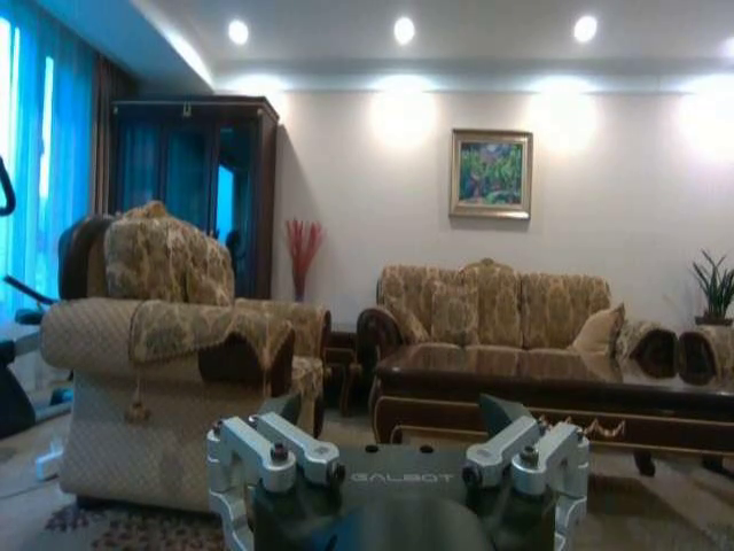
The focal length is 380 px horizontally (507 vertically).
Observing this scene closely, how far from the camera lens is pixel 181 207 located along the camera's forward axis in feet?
11.792

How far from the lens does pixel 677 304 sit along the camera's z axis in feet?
11.495

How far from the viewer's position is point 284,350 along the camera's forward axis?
150.8cm

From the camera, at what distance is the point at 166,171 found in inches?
142.29

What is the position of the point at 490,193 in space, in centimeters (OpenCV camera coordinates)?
(117.9, -61.0, 371.0)

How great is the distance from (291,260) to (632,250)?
3310 mm

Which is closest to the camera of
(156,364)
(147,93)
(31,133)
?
(156,364)

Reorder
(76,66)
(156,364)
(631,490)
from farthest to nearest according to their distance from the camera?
(76,66) → (631,490) → (156,364)

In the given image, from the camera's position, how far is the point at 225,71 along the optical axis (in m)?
3.993

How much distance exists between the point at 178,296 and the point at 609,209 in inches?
148.08

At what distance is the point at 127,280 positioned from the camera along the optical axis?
1.571m

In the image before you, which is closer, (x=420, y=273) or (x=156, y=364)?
(x=156, y=364)

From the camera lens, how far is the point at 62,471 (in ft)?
5.094

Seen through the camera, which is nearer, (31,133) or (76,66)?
(31,133)

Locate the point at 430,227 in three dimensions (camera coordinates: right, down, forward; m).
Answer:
(0.589, -0.357, 3.755)

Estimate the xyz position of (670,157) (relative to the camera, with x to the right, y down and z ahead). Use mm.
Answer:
(2881, -842, 3567)

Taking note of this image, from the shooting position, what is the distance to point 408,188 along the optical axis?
3792 millimetres

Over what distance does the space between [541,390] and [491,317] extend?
70.50 inches

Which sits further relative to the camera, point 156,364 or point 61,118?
point 61,118

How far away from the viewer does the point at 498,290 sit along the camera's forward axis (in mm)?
3388

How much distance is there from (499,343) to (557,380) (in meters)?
1.725

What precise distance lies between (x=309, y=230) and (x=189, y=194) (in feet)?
3.843

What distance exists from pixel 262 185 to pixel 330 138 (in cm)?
81.3
